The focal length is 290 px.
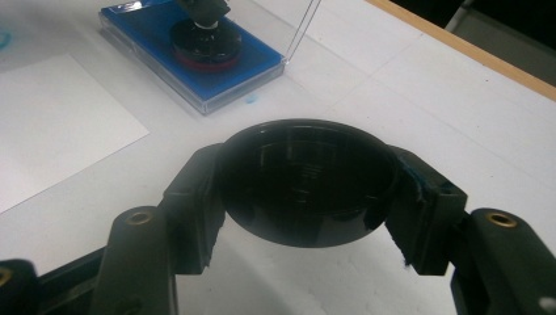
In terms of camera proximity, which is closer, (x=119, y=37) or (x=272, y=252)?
(x=272, y=252)

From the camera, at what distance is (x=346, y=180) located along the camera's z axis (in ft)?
0.315

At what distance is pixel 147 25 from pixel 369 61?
209 millimetres

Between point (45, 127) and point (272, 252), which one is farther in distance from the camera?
point (45, 127)

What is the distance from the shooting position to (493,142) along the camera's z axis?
247 mm

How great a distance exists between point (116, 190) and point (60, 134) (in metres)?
0.056

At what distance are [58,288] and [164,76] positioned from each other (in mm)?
182

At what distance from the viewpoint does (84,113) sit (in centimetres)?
18.6

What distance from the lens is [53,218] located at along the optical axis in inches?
5.60

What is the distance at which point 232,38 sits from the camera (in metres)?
0.213

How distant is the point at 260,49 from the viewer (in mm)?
239

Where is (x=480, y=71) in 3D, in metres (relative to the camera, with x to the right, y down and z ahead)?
(0.231, -0.097, 0.322)

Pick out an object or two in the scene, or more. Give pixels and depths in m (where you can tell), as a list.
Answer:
- blue case (163, 50): 0.217 m
- round black cap (308, 193)

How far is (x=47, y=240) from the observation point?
136mm

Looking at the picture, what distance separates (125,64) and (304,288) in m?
0.206

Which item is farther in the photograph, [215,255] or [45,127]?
[45,127]

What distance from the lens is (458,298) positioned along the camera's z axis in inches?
2.60

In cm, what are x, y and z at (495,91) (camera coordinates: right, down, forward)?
(23.1, -7.0, 30.0)
